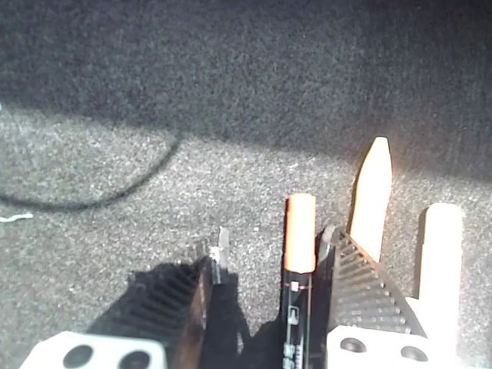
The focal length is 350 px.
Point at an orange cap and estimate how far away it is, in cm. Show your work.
Location: (300, 231)
Edges: (299, 272), (300, 193)
Apparent size = √((300 − 299)² + (272 − 193)²) = 79 px
True size ≈ 2.8 cm
Distance from the camera = focal length × true size / apparent size = 350 × 2.8 / 79 = 12.4 cm
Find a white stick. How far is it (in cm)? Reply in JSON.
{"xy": [442, 253], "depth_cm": 12.8}
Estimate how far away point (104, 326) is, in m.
0.08
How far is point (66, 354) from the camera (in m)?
0.07
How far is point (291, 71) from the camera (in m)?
0.13
